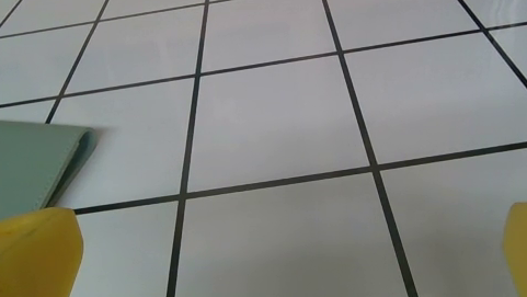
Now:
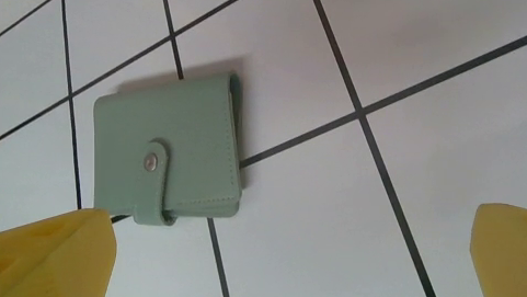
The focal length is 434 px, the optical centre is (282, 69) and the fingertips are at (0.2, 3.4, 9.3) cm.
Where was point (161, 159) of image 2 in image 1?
out of view
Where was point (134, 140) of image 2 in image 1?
out of view
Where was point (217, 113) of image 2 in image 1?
[55, 155]
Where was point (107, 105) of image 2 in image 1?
out of view
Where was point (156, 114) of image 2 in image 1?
out of view
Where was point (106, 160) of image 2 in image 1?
out of view
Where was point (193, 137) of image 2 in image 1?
[18, 170]
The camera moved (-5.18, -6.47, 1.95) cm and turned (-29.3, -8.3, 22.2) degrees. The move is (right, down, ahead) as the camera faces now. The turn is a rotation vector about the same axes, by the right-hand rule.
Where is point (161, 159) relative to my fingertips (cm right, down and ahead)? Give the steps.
In image 1: out of view, so can't triangulate
Estimated depth ≈ 24.3 cm
Right of the camera = (x - centre x) * depth / focal length = (161 - 282) * 24.3 / 434 = -6.8 cm
Down from the camera = (y - centre y) * depth / focal length = (159 - 69) * 24.3 / 434 = 5.0 cm
Offset = (right, down, depth) - fingertips = (-6.8, 5.0, 24.3) - (0.2, 3.4, 9.3) = (-7.0, 1.6, 15.0) cm
Between the fingers? no
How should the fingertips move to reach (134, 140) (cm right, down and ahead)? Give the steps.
In image 1: out of view, so can't triangulate
Estimated depth ≈ 26.0 cm
Right of the camera = (x - centre x) * depth / focal length = (134 - 282) * 26.0 / 434 = -8.9 cm
Down from the camera = (y - centre y) * depth / focal length = (140 - 69) * 26.0 / 434 = 4.3 cm
Offset = (right, down, depth) - fingertips = (-8.9, 4.3, 26.0) - (0.2, 3.4, 9.3) = (-9.1, 0.9, 16.7) cm
Between the fingers? no
